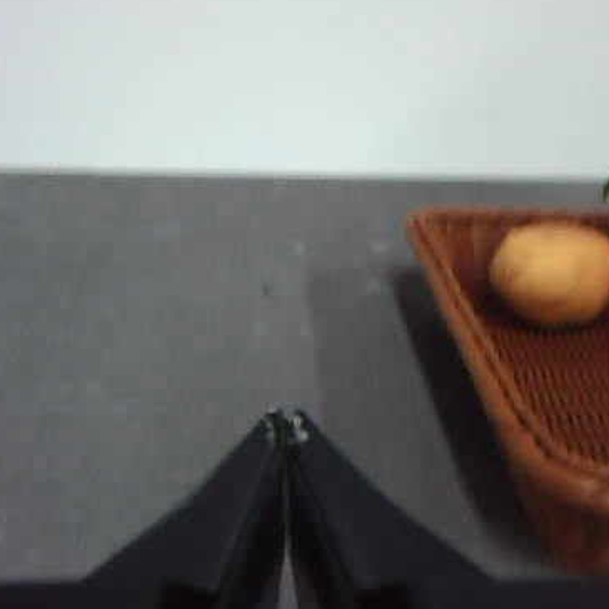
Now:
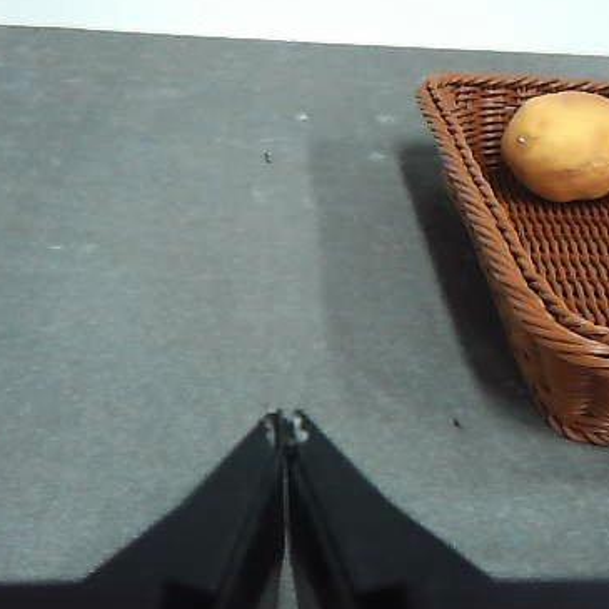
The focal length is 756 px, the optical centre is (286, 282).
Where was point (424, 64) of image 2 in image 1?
[413, 196]
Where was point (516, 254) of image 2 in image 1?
[504, 385]
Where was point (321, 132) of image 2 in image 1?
[318, 264]
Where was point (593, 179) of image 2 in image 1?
[578, 306]
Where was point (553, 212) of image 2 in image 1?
[541, 339]
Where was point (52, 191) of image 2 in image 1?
[60, 330]
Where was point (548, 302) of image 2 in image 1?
[536, 435]
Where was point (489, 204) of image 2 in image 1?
[477, 334]
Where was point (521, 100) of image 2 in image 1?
[504, 232]
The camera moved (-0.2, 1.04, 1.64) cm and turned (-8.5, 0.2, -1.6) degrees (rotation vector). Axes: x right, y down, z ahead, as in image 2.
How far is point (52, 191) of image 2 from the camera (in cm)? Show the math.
Match in image 1: (60, 330)
Lens distortion: small
With the camera's turn undone = (60, 330) rotated by (8.5, -0.2, 1.6) degrees = (57, 211)
Disparity in y = 211 − 191 = 20 px
Pixels from centre = 211 − 282 = -71 px
Depth = (focal length × move down − pixels from centre × move ahead) / disparity = (756 × 1.04 − (-71) × 1.64) / 20 = (786.24 − (-116.44)) / 20 = 902.68 / 20 = 45.1 cm
